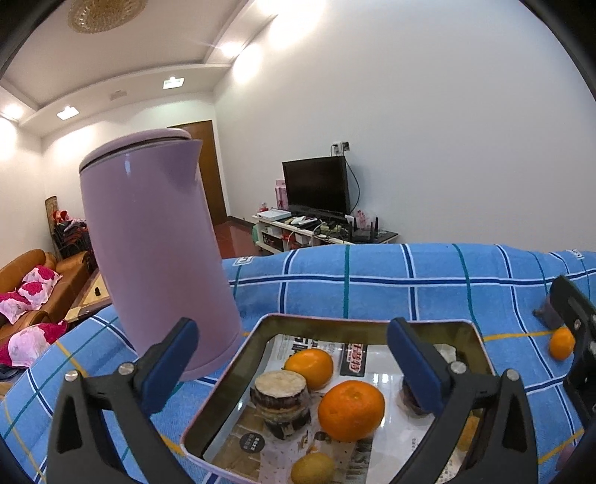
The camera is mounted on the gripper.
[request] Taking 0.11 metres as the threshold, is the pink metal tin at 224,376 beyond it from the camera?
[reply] yes
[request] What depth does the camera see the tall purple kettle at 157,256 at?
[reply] 0.16 metres
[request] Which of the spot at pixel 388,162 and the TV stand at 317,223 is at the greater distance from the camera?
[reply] the TV stand at 317,223
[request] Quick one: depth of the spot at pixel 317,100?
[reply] 1.62 metres
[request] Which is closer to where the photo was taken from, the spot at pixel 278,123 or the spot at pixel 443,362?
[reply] the spot at pixel 443,362
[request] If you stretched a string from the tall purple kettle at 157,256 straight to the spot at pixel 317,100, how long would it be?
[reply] 2.00 metres
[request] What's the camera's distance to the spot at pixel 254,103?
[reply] 2.41 metres
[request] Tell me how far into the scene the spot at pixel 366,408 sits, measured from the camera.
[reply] 0.12 metres
